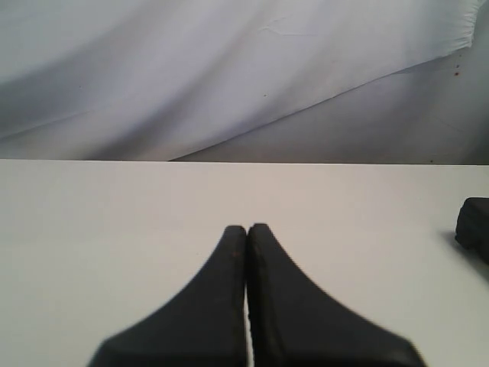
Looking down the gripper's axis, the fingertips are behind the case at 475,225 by 11.9 in.
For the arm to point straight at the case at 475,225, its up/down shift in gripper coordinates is 6.1 in down.
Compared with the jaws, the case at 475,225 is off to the right.
